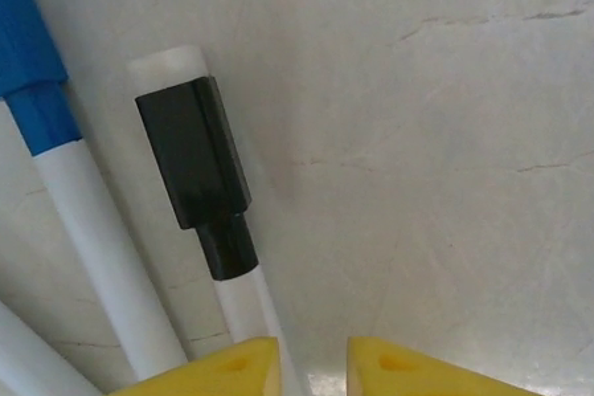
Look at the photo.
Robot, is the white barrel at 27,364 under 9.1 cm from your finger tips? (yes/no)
Yes
